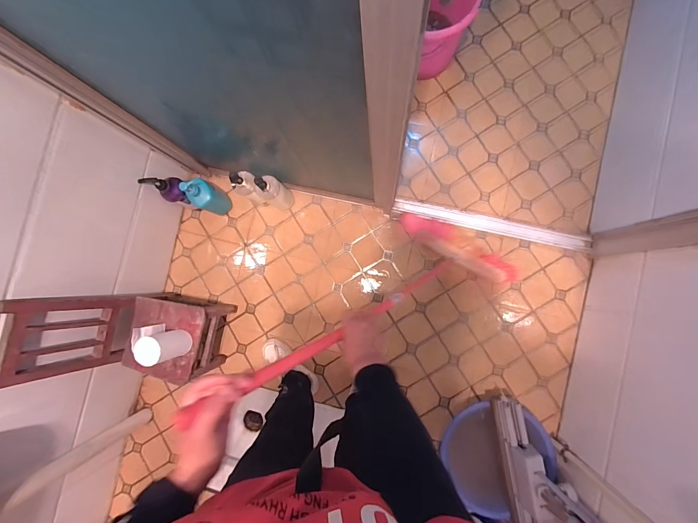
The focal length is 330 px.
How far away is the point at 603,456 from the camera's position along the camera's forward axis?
90.7 cm

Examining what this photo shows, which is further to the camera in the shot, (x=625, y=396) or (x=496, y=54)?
(x=496, y=54)

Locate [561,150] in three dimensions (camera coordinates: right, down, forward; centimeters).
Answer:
(80.5, -42.0, 124.6)

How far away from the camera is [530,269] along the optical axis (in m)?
1.162

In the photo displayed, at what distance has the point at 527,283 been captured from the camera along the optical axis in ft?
3.810

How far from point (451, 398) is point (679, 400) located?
60.4 centimetres

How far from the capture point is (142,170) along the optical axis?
1.064m

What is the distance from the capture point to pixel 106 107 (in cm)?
86.6

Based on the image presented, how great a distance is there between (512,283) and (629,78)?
0.852 m

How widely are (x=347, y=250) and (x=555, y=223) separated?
2.559 ft

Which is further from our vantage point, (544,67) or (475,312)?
(544,67)

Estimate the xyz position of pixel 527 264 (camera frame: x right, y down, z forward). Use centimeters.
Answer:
(62.7, 1.1, 116.0)

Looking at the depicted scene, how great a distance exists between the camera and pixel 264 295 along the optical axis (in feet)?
4.176

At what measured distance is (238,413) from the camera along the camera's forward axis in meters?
1.365

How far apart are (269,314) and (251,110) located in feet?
2.365

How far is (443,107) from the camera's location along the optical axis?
1.303m

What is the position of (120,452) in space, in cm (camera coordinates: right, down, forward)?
(-85.3, 71.5, 125.9)

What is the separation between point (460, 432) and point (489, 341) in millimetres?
316

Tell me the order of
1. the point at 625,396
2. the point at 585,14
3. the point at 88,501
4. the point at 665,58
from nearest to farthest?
the point at 625,396 → the point at 665,58 → the point at 88,501 → the point at 585,14

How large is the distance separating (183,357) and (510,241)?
44.86 inches

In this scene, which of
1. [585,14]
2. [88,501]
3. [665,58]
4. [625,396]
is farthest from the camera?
[585,14]

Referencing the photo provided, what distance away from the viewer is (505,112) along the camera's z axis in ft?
4.162

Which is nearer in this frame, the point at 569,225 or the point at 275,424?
the point at 275,424
